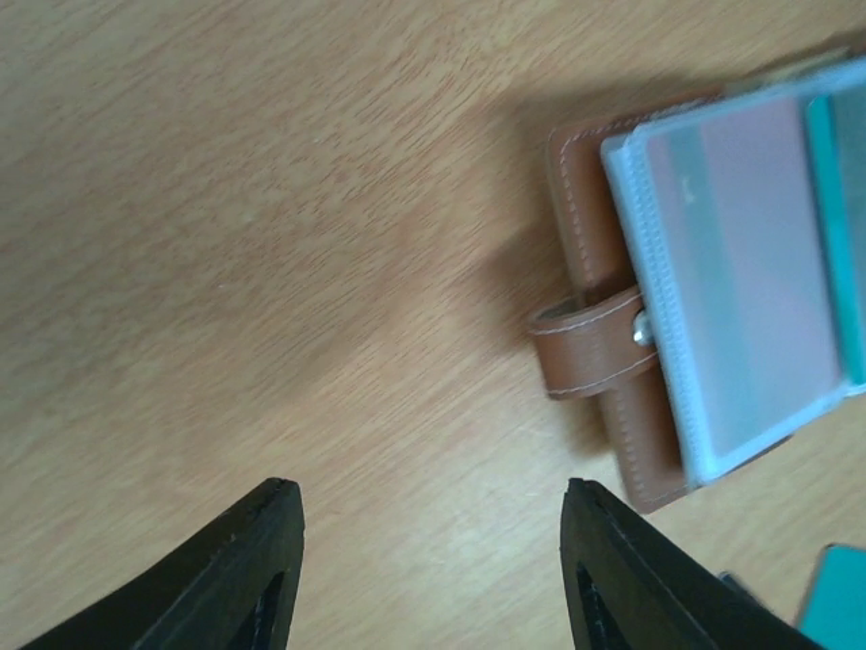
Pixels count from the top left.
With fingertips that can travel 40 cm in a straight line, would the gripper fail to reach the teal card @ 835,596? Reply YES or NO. NO.
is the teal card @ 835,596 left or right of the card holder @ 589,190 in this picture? Right.
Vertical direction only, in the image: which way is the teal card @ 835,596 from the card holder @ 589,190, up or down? Down.
